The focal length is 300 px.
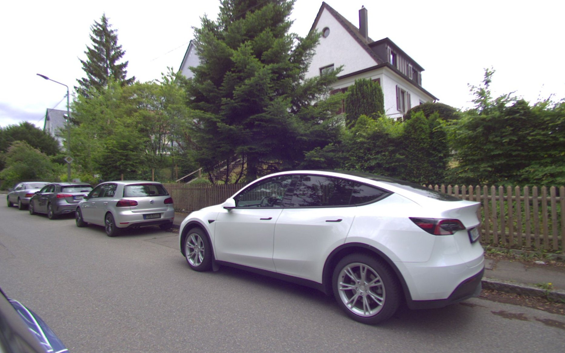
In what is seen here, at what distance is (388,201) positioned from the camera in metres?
3.25

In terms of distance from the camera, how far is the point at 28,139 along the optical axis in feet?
143

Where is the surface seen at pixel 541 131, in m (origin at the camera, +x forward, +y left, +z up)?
(6.38, -5.39, 0.92)

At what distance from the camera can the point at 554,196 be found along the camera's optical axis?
15.8 feet

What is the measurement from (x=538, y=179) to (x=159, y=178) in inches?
687

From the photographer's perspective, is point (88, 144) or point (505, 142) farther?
point (88, 144)

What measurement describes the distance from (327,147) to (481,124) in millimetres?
3558

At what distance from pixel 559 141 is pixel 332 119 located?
4.91 metres

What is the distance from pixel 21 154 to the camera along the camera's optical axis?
35.0 meters

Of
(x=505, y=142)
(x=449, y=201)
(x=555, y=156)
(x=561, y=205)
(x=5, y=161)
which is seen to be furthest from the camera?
(x=5, y=161)

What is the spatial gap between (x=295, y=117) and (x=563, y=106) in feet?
20.3

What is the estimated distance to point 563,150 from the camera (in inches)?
233

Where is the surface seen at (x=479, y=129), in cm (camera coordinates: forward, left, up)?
(663, -427, 99)

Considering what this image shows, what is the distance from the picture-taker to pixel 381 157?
26.8 ft

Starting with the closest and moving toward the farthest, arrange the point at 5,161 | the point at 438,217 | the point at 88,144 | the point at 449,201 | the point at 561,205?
1. the point at 438,217
2. the point at 449,201
3. the point at 561,205
4. the point at 88,144
5. the point at 5,161

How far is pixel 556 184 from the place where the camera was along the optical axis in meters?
5.61

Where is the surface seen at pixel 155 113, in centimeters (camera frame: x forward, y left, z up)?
(2098, 889, 432)

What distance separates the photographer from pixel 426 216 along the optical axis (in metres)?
2.94

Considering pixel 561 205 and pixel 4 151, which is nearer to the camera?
pixel 561 205

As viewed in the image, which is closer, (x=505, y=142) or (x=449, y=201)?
(x=449, y=201)

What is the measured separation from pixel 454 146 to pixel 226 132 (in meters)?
6.00

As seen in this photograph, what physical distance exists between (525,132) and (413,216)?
16.5ft

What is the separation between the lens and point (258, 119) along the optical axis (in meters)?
8.67
